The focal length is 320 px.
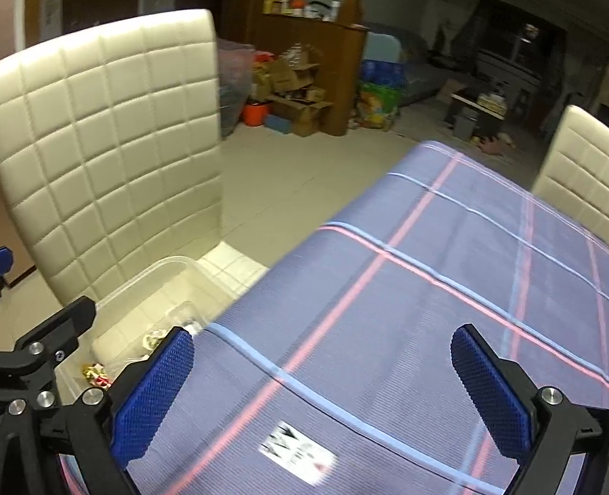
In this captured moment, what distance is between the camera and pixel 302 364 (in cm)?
21.7

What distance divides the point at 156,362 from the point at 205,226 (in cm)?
58.8

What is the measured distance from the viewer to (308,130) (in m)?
2.23

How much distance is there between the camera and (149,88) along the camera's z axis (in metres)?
0.39

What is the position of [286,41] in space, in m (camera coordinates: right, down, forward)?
(-0.162, -1.585, 2.065)

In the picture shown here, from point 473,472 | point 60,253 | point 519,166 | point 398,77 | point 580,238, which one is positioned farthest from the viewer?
point 519,166

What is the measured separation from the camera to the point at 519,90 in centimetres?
416.4

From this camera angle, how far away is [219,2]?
7.970 ft

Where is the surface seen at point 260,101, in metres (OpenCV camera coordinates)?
(-0.344, -1.105, 2.208)

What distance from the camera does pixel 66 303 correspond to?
1.329 ft

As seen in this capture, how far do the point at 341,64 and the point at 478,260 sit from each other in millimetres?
2098

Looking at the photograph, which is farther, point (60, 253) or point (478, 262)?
point (60, 253)

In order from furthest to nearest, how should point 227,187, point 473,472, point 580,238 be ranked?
point 227,187 > point 580,238 > point 473,472

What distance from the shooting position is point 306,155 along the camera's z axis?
2.04 m

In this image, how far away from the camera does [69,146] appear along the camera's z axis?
0.32 meters

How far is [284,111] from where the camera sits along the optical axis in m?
2.20

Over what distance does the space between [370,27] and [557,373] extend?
4.11 metres

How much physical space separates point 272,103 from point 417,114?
179.1 centimetres

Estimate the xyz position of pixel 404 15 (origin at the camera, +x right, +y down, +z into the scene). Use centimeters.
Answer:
(149.0, -362.1, 374.9)

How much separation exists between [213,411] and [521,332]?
0.943ft

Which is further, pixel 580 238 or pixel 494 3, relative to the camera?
pixel 494 3

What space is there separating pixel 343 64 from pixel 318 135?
581 millimetres

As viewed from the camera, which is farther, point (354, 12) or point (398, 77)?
point (398, 77)
